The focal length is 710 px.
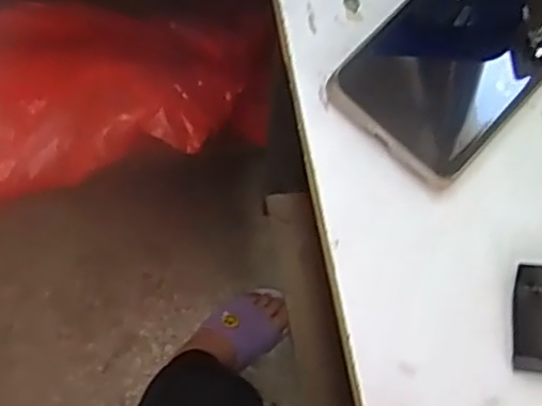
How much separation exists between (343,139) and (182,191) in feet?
2.38

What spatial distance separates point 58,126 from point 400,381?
245 mm

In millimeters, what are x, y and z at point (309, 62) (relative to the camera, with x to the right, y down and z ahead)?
(19, -67, 341)

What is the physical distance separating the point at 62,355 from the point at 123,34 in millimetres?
633

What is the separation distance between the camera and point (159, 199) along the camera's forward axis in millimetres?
1043

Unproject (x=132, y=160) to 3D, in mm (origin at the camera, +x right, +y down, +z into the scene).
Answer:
(-204, -61, 1044)

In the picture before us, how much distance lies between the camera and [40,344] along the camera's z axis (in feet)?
3.39

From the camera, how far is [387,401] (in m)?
0.30

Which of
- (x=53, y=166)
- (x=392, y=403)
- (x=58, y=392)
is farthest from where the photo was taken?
(x=58, y=392)

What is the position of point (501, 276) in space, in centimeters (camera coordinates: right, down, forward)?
(10.5, 3.4, 32.0)

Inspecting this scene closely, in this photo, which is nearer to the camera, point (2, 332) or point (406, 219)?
point (406, 219)

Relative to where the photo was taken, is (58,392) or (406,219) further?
(58,392)

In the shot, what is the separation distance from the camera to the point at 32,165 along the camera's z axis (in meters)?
0.41

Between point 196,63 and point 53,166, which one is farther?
point 196,63

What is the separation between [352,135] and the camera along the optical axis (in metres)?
0.34

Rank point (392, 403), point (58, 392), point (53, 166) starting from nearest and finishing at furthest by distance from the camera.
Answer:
1. point (392, 403)
2. point (53, 166)
3. point (58, 392)

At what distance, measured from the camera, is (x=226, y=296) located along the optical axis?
102.9 centimetres

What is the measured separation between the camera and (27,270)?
104.7 cm

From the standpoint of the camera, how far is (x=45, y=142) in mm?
409

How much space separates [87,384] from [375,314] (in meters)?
0.80

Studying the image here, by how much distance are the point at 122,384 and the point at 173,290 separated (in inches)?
6.06

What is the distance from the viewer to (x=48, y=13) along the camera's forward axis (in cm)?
49.5

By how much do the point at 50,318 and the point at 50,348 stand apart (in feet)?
0.14
